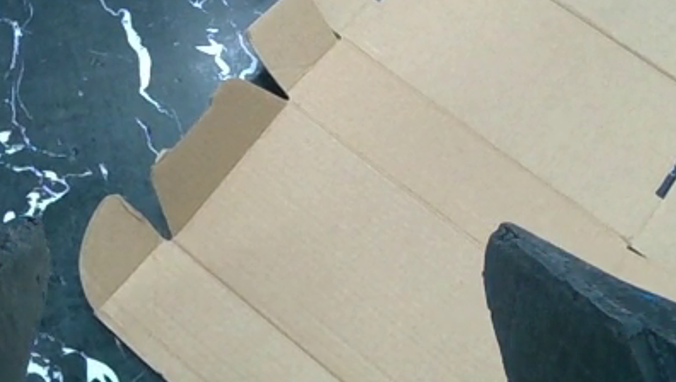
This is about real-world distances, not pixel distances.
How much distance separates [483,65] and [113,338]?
0.759ft

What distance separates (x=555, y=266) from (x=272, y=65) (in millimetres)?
266

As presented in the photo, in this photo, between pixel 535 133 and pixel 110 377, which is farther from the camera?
pixel 535 133

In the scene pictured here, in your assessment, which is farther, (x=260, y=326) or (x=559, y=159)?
(x=559, y=159)

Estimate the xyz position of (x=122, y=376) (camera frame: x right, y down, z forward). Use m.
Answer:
(-0.099, 0.085, 0.335)

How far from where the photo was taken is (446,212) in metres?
0.369

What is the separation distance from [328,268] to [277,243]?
1.07 inches

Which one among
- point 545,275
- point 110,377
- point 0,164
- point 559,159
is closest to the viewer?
point 545,275

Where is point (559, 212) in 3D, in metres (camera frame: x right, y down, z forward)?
(0.108, 0.010, 0.374)

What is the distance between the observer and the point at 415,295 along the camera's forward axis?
1.168 ft

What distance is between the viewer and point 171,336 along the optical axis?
33.8 centimetres

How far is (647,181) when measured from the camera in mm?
382

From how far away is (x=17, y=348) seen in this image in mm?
132

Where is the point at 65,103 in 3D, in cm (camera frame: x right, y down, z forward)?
(-14.0, -4.5, 36.7)

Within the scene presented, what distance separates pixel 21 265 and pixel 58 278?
0.743 feet

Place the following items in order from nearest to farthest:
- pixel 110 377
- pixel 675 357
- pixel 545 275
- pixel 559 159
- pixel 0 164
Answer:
pixel 675 357 < pixel 545 275 < pixel 110 377 < pixel 0 164 < pixel 559 159

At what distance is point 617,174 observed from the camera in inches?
15.05

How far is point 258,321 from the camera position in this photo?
347mm

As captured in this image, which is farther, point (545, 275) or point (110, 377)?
point (110, 377)

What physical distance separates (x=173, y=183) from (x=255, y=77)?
83 mm

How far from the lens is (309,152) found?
36.9cm

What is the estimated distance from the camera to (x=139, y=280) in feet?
1.125

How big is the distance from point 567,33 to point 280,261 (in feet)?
0.645
